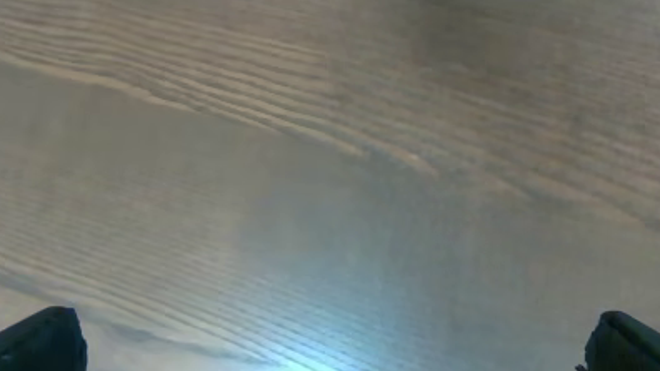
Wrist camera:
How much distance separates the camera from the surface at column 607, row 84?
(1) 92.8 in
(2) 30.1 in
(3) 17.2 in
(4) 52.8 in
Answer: 3
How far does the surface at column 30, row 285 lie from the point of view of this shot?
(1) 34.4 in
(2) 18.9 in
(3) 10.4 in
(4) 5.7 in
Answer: 2
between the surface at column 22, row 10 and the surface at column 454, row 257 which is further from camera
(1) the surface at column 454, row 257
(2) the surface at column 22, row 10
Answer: 2
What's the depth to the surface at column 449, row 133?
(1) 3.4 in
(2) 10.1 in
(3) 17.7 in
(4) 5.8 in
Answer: 3
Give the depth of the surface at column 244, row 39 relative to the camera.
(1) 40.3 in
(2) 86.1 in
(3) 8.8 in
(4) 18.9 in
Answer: 4
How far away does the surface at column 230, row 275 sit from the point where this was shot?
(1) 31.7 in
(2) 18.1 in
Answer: 2
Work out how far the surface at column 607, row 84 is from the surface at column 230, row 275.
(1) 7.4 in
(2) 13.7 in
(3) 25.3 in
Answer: 2
